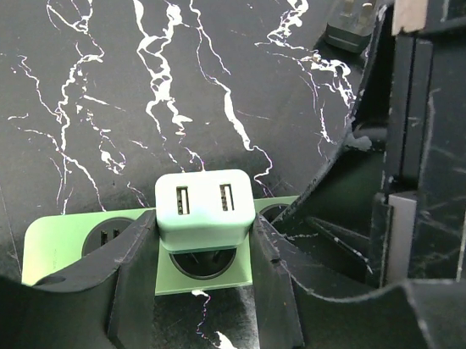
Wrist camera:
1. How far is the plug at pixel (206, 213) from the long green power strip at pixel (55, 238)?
0.089m.
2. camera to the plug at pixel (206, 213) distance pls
0.132m.
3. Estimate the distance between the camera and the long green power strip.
0.171m.
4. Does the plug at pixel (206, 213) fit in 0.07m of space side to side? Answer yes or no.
Yes.
